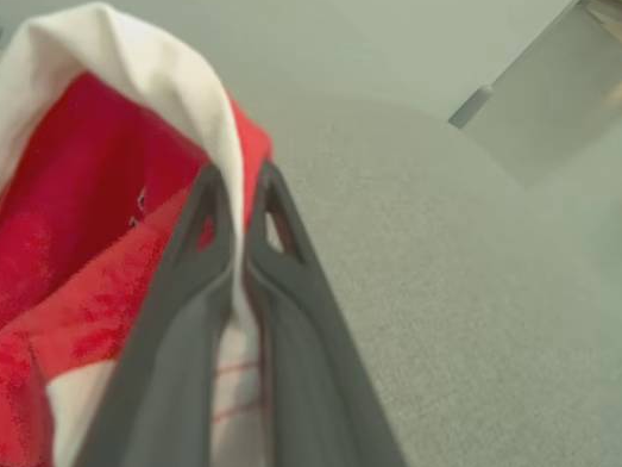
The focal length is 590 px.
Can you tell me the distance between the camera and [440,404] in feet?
0.973

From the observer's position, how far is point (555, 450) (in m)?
0.324

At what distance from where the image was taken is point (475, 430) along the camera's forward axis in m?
0.299

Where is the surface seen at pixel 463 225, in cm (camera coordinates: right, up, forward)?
(10.3, 0.7, 42.4)

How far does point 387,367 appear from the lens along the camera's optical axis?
29.3 centimetres

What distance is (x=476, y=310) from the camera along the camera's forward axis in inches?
14.39

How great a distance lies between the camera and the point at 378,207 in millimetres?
382

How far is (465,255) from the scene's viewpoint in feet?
1.308

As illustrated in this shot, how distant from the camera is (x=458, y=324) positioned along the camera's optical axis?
345 millimetres

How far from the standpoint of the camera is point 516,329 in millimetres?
375

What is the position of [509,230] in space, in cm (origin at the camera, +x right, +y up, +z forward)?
(14.5, 0.4, 45.9)
